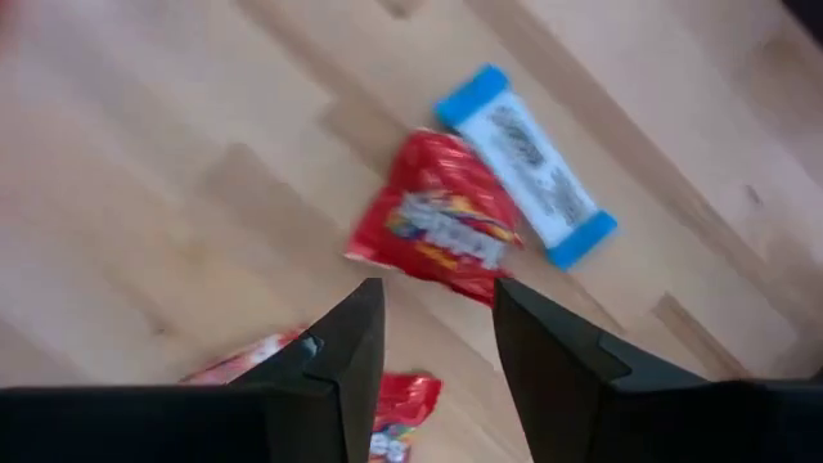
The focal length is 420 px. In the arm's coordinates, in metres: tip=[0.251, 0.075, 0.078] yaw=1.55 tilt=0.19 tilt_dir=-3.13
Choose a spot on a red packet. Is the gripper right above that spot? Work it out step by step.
Red packet: pixel (437, 232)
Spot straight below the gripper: (434, 244)
Offset right in the picture ~ 0.002 m
Offset up in the picture ~ 0.006 m
Picture right, in the arm's axes = (cos(yaw), sin(yaw)) = (cos(1.55), sin(1.55)) = (0.021, 1.000)
Picture up, in the arm's axes = (-sin(yaw), cos(yaw)) = (-1.000, 0.021)
Move = offset right * picture right + offset up * picture up = 0.002 * (0.021, 1.000) + 0.006 * (-1.000, 0.021) = (-0.006, 0.002) m
Goal = tip + move = (0.251, 0.075) + (-0.006, 0.002) = (0.245, 0.077) m
Distance to move = sqrt((-0.006)**2 + 0.002**2) = 0.006 m
Lined up (within 0.02 m)? 0.006 < 0.02, so yes
